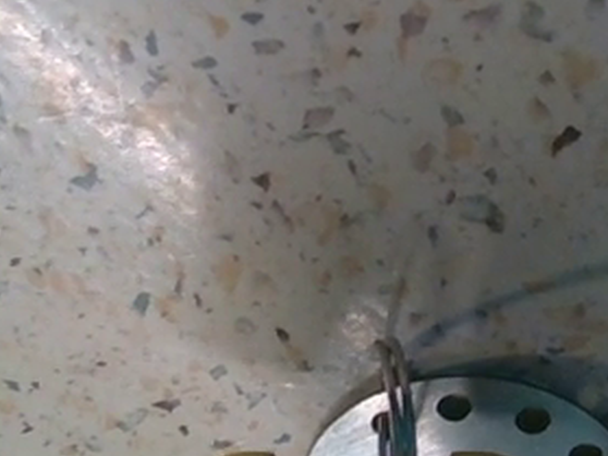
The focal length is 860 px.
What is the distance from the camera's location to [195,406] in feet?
0.366

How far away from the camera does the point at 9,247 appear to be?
10.4cm

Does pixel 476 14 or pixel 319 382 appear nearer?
pixel 476 14

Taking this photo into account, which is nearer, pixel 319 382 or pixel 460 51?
pixel 460 51

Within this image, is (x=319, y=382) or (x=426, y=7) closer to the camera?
(x=426, y=7)

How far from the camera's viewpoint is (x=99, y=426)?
115 millimetres

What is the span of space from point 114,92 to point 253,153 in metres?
0.016

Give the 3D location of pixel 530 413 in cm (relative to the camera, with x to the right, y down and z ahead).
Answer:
(2.8, 2.3, 10.4)

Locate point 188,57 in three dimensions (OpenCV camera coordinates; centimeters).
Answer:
(-1.2, -1.8, 8.9)

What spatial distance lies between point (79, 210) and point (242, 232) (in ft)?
0.063

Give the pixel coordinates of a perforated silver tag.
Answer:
[489,441]

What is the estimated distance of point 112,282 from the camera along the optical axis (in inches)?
4.09

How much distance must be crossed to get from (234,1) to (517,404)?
58 millimetres

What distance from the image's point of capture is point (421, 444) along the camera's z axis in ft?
0.356

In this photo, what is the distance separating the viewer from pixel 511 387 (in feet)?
0.338

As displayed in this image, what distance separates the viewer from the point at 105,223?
0.100 meters

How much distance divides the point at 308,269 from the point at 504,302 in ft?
0.075

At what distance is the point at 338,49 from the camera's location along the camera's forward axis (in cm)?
8.6
